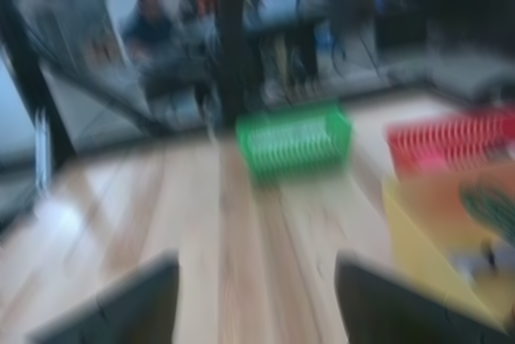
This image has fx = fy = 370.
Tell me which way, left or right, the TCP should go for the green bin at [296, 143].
right
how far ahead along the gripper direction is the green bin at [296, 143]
37.7 cm
